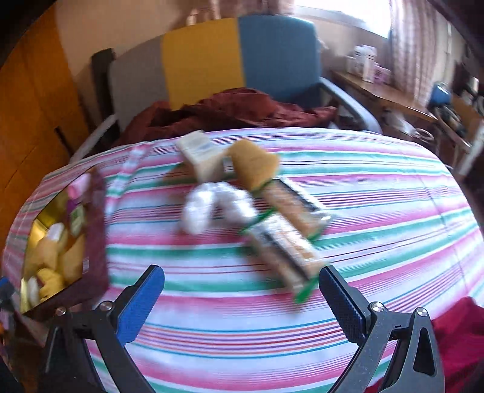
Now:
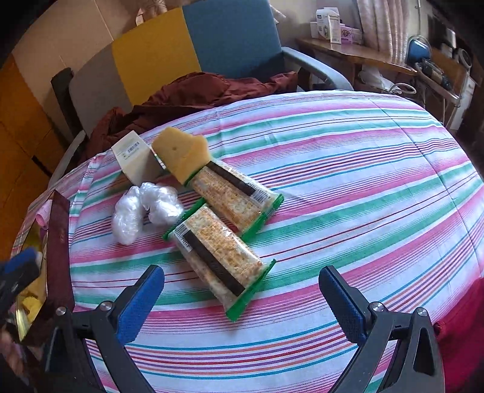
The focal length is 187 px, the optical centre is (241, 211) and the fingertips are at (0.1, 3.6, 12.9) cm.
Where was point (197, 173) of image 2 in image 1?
[267, 185]
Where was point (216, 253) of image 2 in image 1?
[290, 250]
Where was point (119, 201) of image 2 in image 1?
[190, 194]
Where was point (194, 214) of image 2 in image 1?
[271, 218]
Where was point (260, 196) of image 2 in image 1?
[319, 213]
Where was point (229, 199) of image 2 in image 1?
[296, 211]
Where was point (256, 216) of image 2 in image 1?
[316, 227]
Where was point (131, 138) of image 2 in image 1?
[199, 137]
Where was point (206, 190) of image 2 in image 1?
[277, 201]
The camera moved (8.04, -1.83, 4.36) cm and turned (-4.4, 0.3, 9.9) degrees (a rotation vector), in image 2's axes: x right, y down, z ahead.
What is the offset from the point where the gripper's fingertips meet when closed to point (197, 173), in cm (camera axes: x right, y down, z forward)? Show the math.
Match in image 1: (267, 185)
Lens distortion: small
Without the rotation = (267, 185) rotated by (4.4, -0.3, -9.9) degrees = (260, 166)
Shift in x = 260 − 197 = 63 px
Pixels from centre = 260 − 241 = 19 px
Depth = (focal length × move right − pixels from centre × move ahead) ÷ shift = (187 × 8.04 − 19 × 4.36) ÷ 63 = (1503.48 − 82.84) ÷ 63 = 1420.64 ÷ 63 = 22.5 cm
Right of the camera ≈ -5.4 cm
Down from the camera ≈ -4.8 cm
Offset = (right, down, depth) − fingertips = (-5.4, -4.8, 22.5) − (0.1, 3.6, 12.9) = (-5.5, -8.4, 9.6) cm
Between the fingers? no
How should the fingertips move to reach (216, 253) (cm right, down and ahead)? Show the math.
Match in image 1: (290, 250)
Lens distortion: small
Without the rotation = (290, 250) rotated by (4.4, -0.3, -9.9) degrees = (293, 226)
Shift in x = 293 − 216 = 77 px
Pixels from centre = 293 − 241 = 52 px
Depth = (focal length × move right − pixels from centre × move ahead) ÷ shift = (187 × 8.04 − 52 × 4.36) ÷ 77 = (1503.48 − 226.72) ÷ 77 = 1276.76 ÷ 77 = 16.6 cm
Right of the camera = (x − centre x) × depth ÷ focal length = (216 − 241) × 16.6 ÷ 187 = -2.2 cm
Down from the camera = (y − centre y) × depth ÷ focal length = (253 − 211) × 16.6 ÷ 187 = 3.7 cm
Offset = (right, down, depth) − fingertips = (-2.2, 3.7, 16.6) − (0.1, 3.6, 12.9) = (-2.3, 0.1, 3.7) cm
Between the fingers? no
